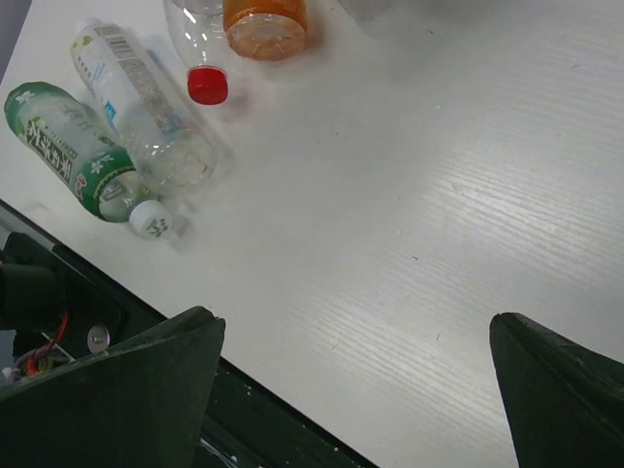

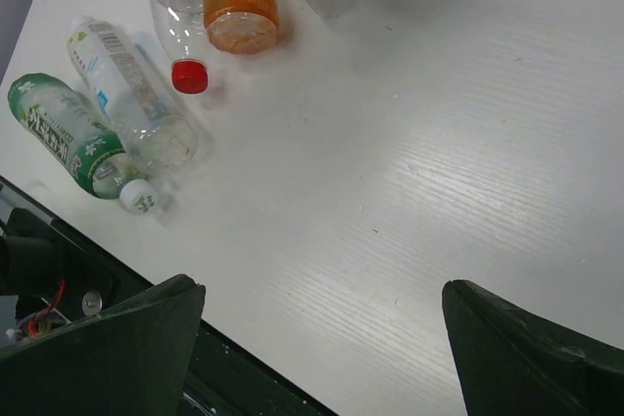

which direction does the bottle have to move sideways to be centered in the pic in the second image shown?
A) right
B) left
A

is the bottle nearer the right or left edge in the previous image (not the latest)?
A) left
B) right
A

